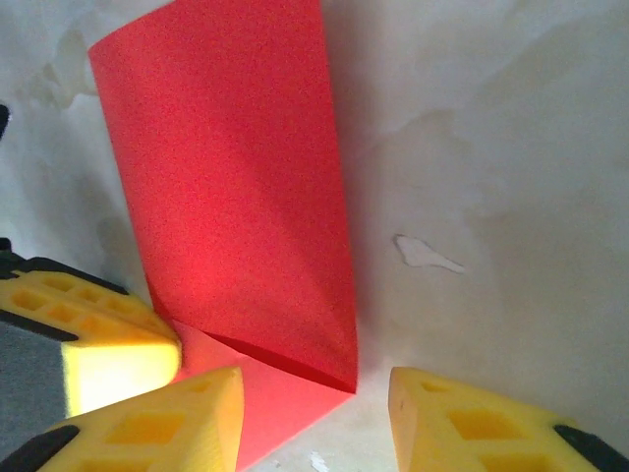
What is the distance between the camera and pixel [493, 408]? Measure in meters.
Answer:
That's 0.07 meters.
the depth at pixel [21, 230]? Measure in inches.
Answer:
It's 9 inches away.
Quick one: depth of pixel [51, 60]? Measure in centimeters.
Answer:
The depth is 16 centimeters.
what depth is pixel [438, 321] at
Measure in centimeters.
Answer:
9 centimeters, roughly.
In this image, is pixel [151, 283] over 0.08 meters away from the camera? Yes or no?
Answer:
yes
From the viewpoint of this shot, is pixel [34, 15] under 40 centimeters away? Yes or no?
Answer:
yes
